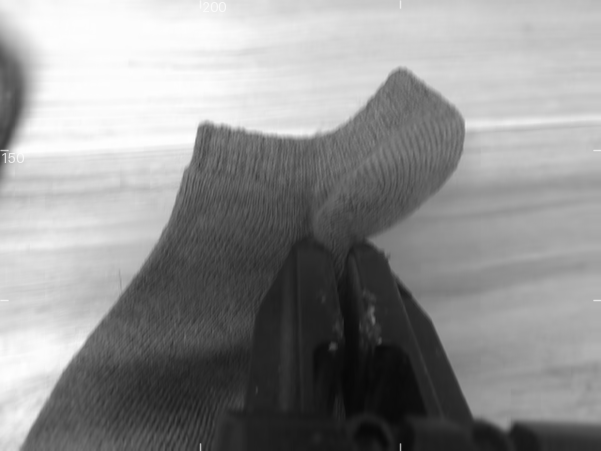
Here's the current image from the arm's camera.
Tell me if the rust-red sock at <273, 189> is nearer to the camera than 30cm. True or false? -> true
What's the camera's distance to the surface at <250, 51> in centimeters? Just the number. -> 14.8
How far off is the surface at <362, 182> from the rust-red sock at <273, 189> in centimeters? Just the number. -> 3.0
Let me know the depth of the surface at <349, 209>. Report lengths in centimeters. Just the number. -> 8.4
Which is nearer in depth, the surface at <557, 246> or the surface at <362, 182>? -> surface at <362, 182>
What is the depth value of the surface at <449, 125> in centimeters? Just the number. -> 9.9
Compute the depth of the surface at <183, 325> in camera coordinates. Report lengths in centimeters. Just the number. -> 8.4
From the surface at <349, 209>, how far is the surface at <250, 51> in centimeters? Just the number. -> 9.7
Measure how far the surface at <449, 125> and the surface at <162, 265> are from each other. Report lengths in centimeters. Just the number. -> 8.3
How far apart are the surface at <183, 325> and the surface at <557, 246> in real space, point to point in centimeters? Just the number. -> 12.2
